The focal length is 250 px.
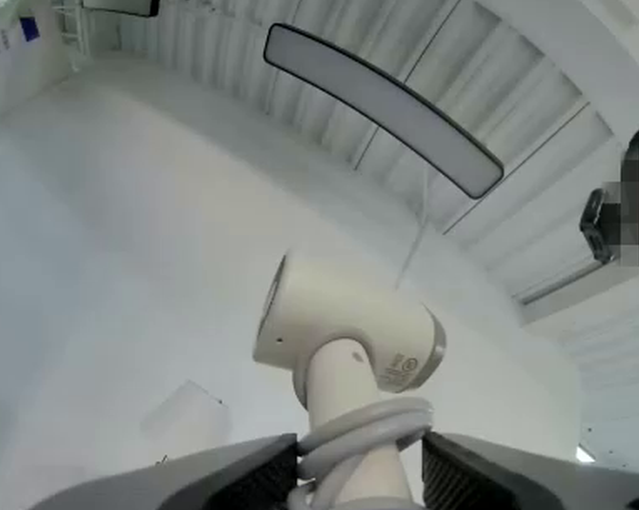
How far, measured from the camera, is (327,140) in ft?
5.787

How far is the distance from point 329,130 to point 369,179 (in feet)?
1.395

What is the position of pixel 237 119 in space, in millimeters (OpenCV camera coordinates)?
(-583, -963, 1752)

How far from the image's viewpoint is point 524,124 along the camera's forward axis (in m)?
1.028

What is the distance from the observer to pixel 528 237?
1.312 meters

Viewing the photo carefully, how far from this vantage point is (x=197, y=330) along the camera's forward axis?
865mm

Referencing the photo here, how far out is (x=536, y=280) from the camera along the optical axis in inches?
55.57

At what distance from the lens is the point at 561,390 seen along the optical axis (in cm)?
114.7

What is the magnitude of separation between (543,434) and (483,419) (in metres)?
0.620

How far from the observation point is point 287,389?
81.3 centimetres

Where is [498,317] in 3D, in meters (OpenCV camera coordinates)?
(1.159, 0.366, 1.349)

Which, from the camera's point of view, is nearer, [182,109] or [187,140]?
[187,140]

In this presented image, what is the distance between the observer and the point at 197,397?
72.5cm

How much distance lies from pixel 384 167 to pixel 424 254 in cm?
64.4

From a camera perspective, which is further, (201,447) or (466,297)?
(466,297)

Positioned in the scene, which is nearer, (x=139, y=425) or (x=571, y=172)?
(x=139, y=425)

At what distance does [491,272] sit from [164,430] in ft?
6.785
